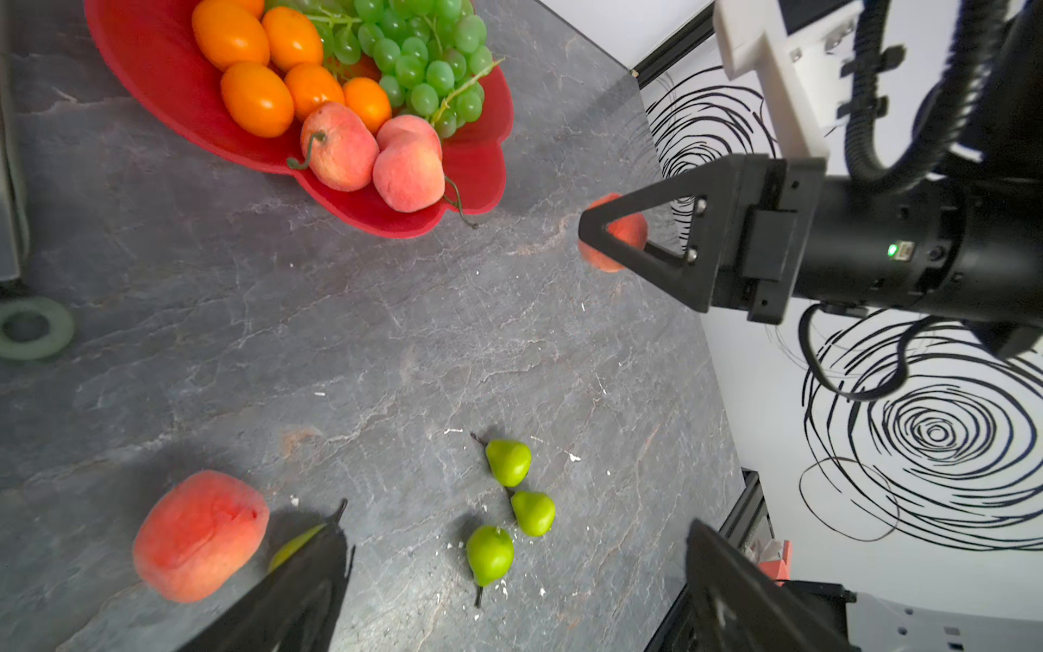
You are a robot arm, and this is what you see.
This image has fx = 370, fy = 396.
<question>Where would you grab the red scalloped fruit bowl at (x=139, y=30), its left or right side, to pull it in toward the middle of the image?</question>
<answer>right</answer>
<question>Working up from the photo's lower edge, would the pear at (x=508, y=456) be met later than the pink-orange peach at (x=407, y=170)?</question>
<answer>no</answer>
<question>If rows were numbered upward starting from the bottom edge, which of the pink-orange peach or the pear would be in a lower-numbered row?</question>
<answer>the pear</answer>
